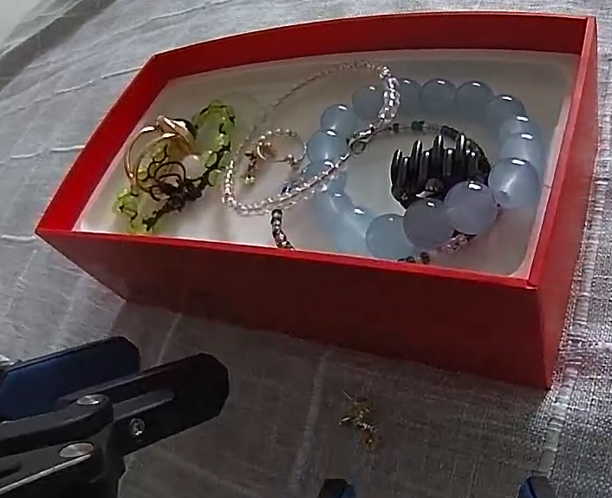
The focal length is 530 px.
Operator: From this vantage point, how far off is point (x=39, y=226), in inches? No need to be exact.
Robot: 7 inches
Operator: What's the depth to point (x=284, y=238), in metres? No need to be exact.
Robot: 0.14 metres
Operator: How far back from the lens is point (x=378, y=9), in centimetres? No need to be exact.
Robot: 27 centimetres
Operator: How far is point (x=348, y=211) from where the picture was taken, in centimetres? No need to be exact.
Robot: 14 centimetres
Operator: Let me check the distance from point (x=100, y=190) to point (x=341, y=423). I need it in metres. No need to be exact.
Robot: 0.13 metres
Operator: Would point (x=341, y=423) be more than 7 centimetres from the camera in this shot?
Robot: yes
